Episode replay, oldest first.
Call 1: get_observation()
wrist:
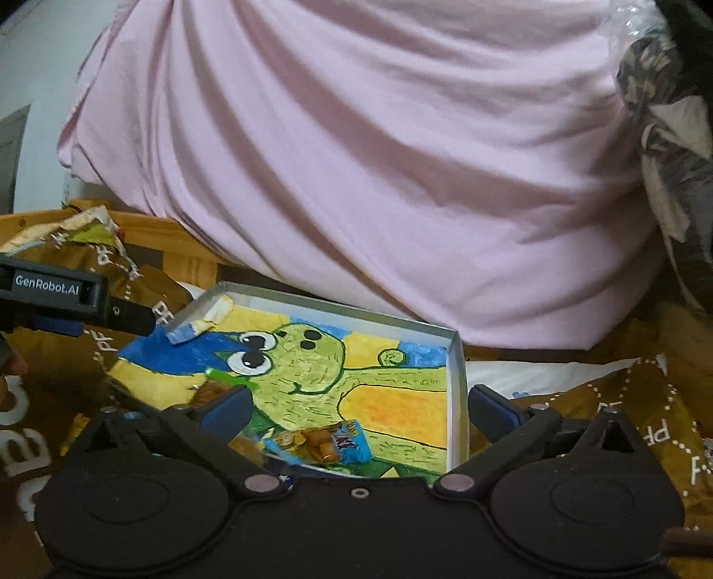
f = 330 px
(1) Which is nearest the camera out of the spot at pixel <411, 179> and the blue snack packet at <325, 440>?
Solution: the blue snack packet at <325, 440>
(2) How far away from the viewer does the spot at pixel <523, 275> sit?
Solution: approximately 42.5 cm
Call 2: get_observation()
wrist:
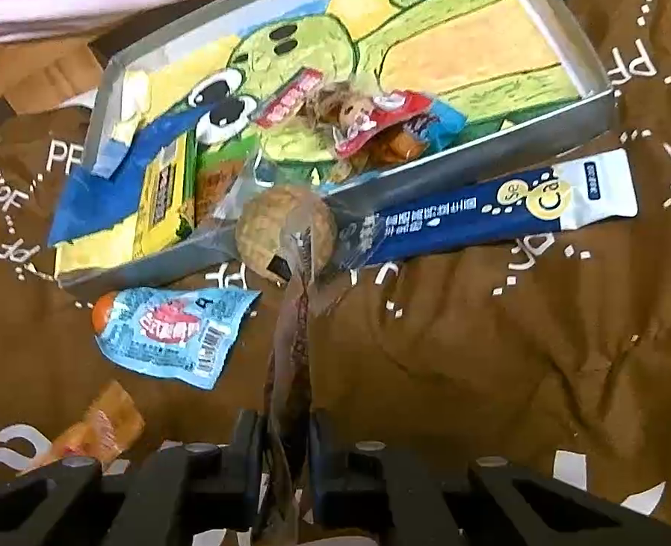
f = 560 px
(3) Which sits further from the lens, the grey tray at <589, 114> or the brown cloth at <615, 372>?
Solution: the grey tray
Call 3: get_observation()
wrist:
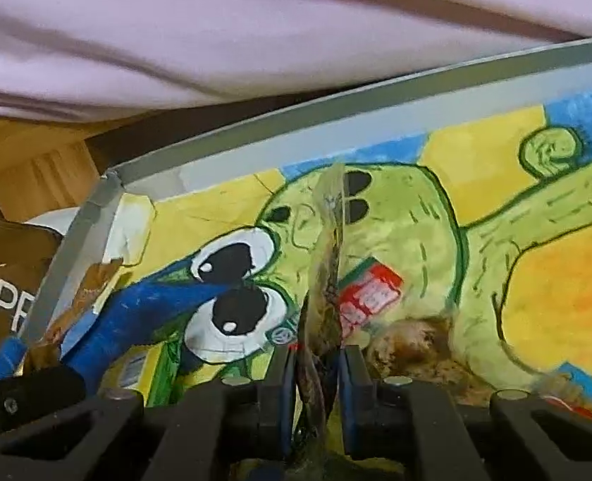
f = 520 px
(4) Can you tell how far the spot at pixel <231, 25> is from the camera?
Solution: approximately 27.3 cm
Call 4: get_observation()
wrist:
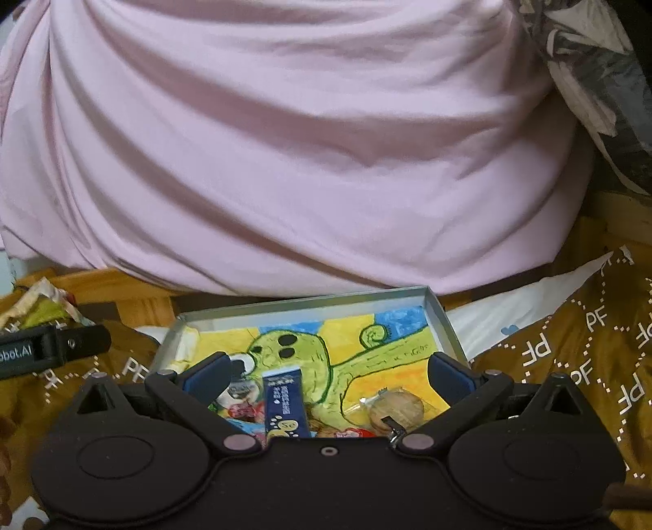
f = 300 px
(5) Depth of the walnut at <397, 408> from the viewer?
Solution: approximately 24.6 cm
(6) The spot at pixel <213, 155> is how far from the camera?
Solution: approximately 36.3 cm
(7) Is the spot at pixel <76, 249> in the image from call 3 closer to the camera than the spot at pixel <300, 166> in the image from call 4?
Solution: yep
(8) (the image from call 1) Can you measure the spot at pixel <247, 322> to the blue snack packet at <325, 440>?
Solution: approximately 24.3 cm
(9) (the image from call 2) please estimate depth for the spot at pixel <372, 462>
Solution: approximately 9.7 cm
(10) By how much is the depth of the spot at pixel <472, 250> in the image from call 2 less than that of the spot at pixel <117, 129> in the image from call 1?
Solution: 18.1 cm
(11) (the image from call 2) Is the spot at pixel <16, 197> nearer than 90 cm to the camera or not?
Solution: yep
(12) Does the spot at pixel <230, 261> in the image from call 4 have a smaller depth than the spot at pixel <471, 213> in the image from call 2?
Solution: nope
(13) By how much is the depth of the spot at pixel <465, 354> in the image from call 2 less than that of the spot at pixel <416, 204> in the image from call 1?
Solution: 21.6 cm
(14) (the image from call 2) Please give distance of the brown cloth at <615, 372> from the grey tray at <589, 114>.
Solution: approximately 13.3 cm
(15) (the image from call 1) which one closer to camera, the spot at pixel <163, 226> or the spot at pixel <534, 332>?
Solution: the spot at pixel <534, 332>
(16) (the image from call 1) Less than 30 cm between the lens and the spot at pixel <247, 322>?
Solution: nope
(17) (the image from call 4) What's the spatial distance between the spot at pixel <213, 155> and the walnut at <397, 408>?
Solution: approximately 37.1 cm
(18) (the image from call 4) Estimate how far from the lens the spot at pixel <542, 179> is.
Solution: approximately 35.5 cm
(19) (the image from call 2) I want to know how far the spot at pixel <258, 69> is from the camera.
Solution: approximately 41.5 cm
